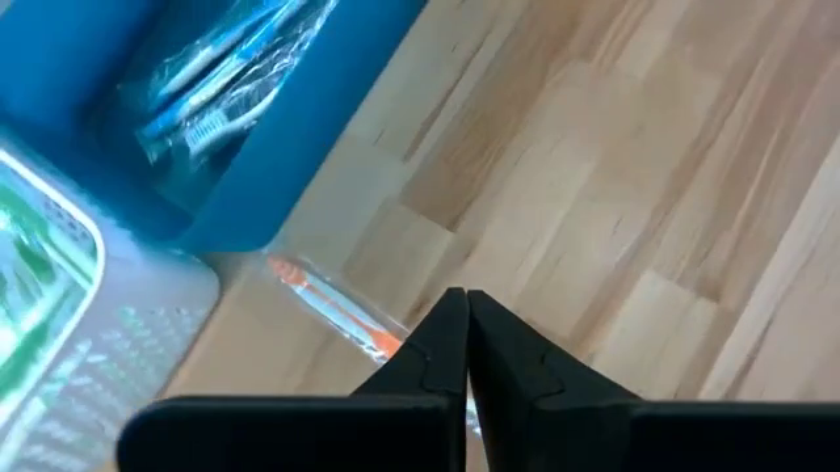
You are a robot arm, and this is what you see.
**Quick one: is the toothbrush at x=211, y=85 leftward of the tool tip? Format: JSON**
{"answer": true}

**How far must the jaws travel forward to reach the level of the toothbrush at x=211, y=85? Give it in cm. Format: JSON**
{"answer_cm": 18.3}

**For the toothbrush at x=211, y=85, give the up-or-down offset from the gripper's boresight in the wrist image. Give it in cm. Format: JSON Positive means up.**
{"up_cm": 5.6}

